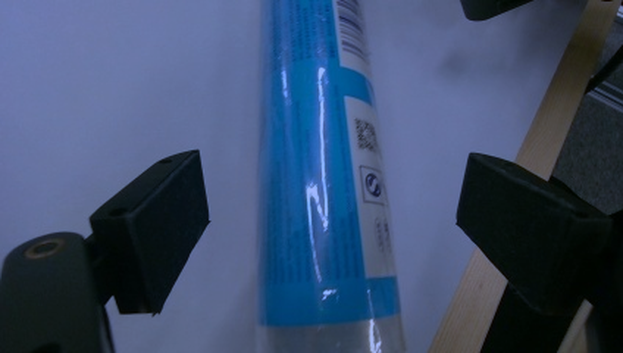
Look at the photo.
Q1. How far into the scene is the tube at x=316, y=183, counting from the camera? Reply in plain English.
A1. Somewhere near 4.9 in.

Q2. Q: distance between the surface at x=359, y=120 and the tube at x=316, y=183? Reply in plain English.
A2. Roughly 1.4 in.

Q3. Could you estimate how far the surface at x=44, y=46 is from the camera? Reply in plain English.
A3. Roughly 7.9 in.

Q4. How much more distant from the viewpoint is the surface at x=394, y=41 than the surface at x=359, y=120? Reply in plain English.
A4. Close to 3.4 in.

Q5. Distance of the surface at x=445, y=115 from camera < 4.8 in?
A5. No.

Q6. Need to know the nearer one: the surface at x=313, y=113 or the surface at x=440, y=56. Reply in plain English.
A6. The surface at x=313, y=113, by the look of it.

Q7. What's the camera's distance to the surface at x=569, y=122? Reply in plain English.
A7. About 8.7 in from the camera.

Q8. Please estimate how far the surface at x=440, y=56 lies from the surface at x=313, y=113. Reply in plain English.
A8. Approximately 5.4 in.

